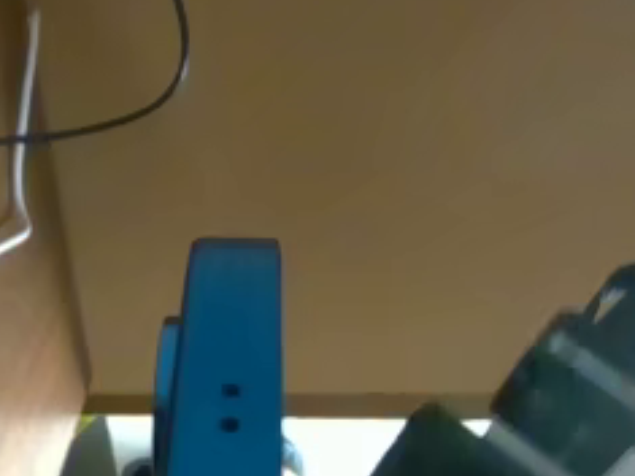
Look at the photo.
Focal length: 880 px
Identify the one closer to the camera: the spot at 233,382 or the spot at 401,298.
Looks like the spot at 233,382.
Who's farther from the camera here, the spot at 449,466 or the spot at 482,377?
Farther: the spot at 482,377
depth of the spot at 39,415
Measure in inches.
It's 32.3 in away.
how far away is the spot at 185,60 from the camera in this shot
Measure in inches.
The camera is 34.1 in from the spot at 185,60.
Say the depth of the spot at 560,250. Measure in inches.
Maybe 37.6 in.
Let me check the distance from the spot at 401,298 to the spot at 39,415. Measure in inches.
Roughly 16.1 in in a straight line.
